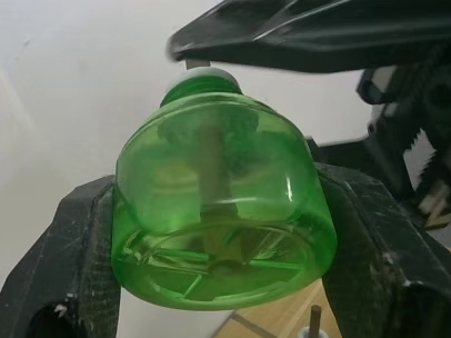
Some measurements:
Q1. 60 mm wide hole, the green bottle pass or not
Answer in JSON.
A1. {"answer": true}

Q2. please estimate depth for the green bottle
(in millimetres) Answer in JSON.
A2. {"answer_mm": 74}

